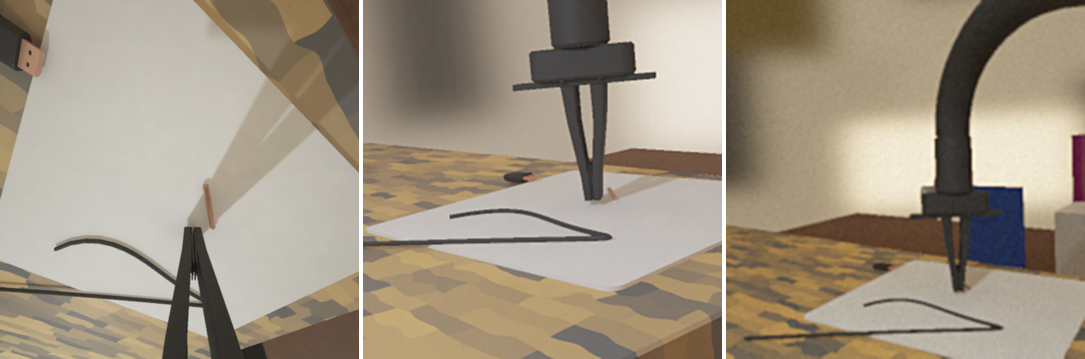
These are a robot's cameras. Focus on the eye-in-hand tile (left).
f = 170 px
Checking the surface at column 301, row 101 against the surface at column 43, row 258, the farther from the camera turns out to be the surface at column 43, row 258.
The real-world distance between the surface at column 98, row 191 and the surface at column 43, row 258 is approximately 12 centimeters.
From the look of it, the surface at column 142, row 256 is 17 centimeters from the camera.
